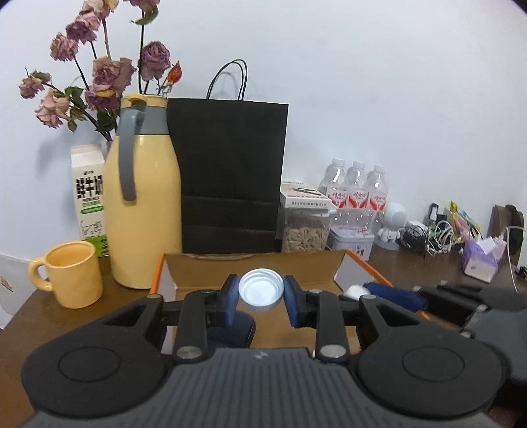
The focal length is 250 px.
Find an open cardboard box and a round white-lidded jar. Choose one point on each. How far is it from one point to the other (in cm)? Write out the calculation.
Open cardboard box: at (339, 263), depth ≈ 44.4 cm
Round white-lidded jar: at (261, 290), depth ≈ 12.8 cm
Difference across the image ≈ 15.4 cm
Depth difference = 44.4 - 12.8 = 31.6 cm
Straight-line distance = √(difference across the image² + depth difference²) = √(15.4² + 31.6²) = 35.2 cm
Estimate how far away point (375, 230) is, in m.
0.654
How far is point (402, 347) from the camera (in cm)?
5.5
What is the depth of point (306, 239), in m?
0.524
